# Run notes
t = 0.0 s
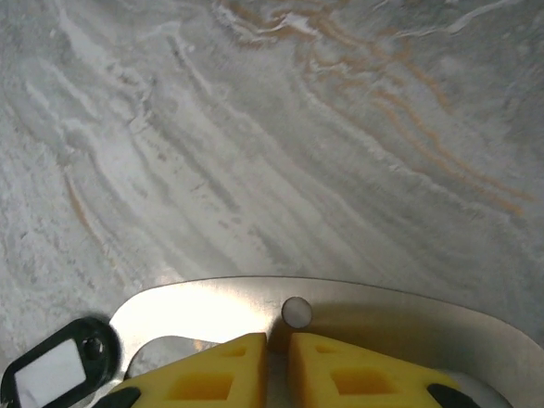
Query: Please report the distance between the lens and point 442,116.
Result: Roughly 8.4 cm from the viewpoint.
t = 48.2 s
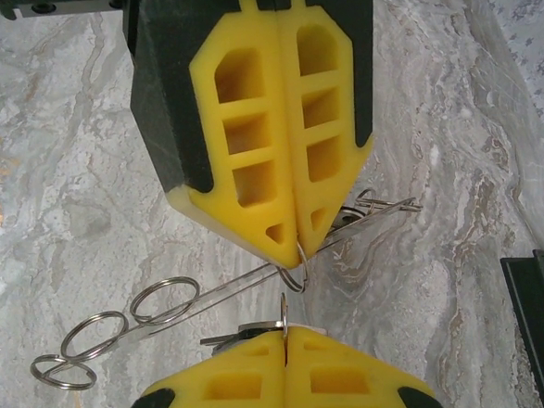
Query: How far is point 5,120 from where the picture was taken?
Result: Roughly 28.0 cm.
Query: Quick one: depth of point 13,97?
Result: The camera is 28.8 cm from point 13,97.
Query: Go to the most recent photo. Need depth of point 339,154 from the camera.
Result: 9.2 cm, roughly.
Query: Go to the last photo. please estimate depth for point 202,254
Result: Estimated at 29.4 cm.
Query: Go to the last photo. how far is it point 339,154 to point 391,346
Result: Just about 28.7 cm.
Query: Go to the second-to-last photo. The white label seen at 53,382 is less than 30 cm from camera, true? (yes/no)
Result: yes
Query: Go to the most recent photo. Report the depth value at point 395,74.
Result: Around 46.9 cm.
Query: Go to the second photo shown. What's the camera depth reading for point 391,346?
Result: Roughly 32.3 cm.
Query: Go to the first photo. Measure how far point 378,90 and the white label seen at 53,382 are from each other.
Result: About 13.3 cm, straight-line.
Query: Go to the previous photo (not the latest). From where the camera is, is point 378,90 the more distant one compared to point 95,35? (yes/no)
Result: no
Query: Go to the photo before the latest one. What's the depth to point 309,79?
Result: I'd estimate 9.4 cm.
